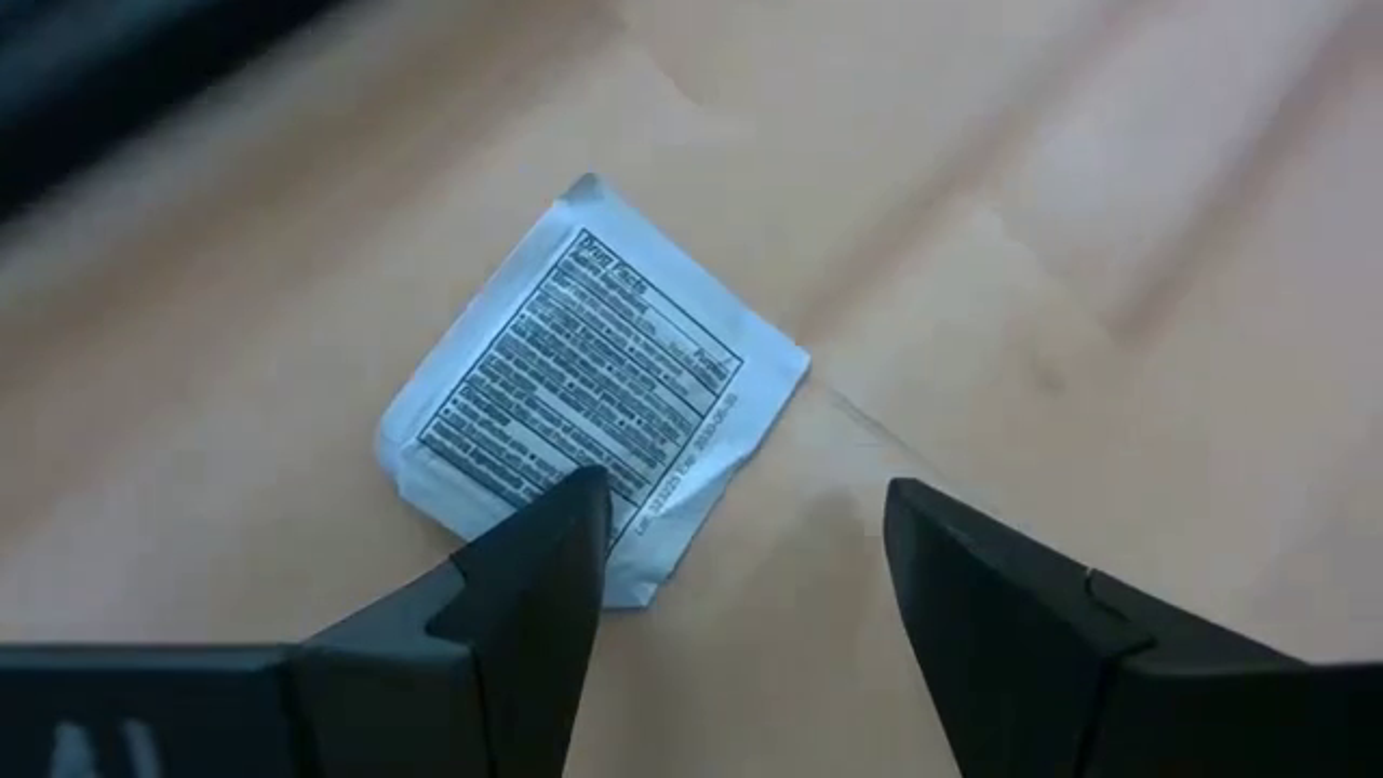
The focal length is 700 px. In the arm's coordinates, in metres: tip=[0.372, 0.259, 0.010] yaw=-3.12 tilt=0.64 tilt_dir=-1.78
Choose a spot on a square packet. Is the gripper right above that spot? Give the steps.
Square packet: pixel (588, 390)
Where the gripper would land: (761, 519)
Gap right in the picture: about -0.028 m
Gap up in the picture: about 0.018 m
Picture right, in the arm's axes = (cos(yaw), sin(yaw)) = (cos(-3.12), sin(-3.12)) = (-1.000, -0.022)
Picture up, in the arm's axes = (-sin(yaw), cos(yaw)) = (0.022, -1.000)
Move = gap right * picture right + gap up * picture up = -0.028 * (-1.000, -0.022) + 0.018 * (0.022, -1.000) = (0.028, -0.017) m
Goal = tip + move = (0.372, 0.259) + (0.028, -0.017) = (0.400, 0.242) m
Length of the move = sqrt(0.028^2 + (-0.017)^2) = 0.033 m
Lined up (within 0.02 m)? 0.033 >= 0.02, so no
